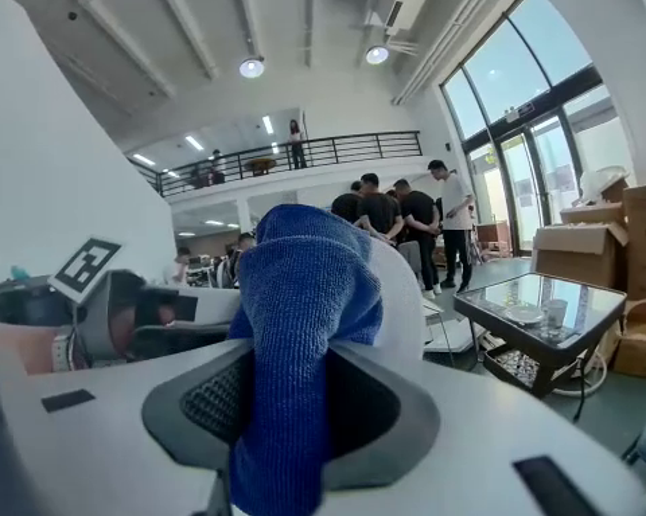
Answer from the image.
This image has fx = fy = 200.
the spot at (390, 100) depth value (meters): 4.98
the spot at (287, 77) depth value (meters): 4.46
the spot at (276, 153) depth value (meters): 4.89
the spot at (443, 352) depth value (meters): 1.47
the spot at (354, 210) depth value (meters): 2.34
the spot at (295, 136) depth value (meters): 4.61
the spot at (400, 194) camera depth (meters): 2.50
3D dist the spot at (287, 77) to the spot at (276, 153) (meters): 2.44
